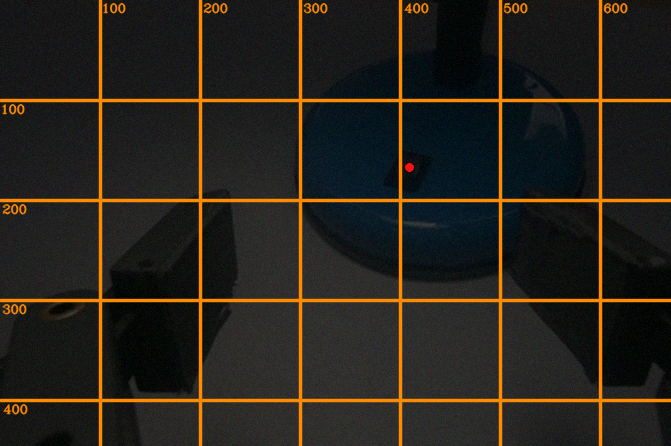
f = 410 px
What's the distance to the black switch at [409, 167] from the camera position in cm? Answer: ~18.2 centimetres
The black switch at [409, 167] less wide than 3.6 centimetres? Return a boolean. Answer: true
